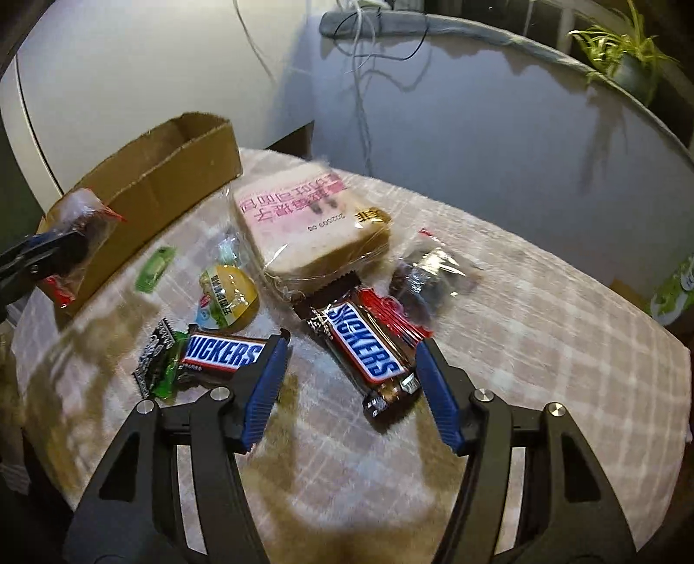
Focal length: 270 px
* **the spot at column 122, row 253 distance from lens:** 18.2cm
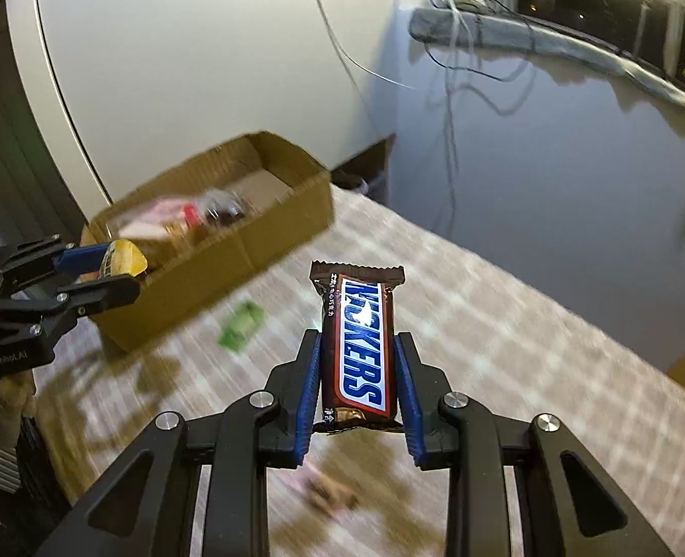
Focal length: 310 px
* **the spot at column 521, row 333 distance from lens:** 21.9cm
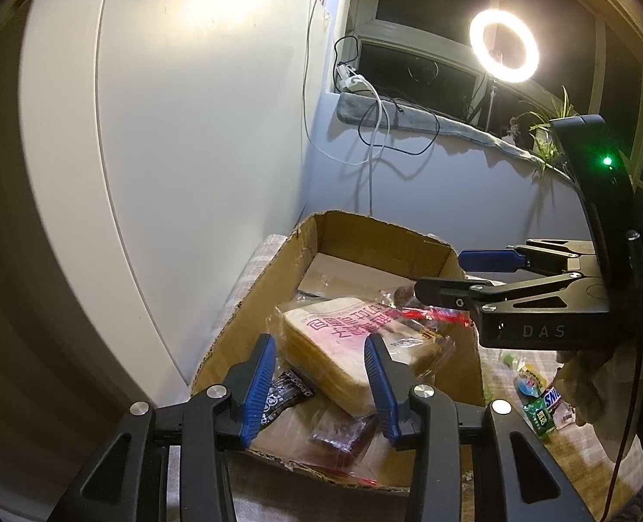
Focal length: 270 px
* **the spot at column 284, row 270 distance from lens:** 24.3cm
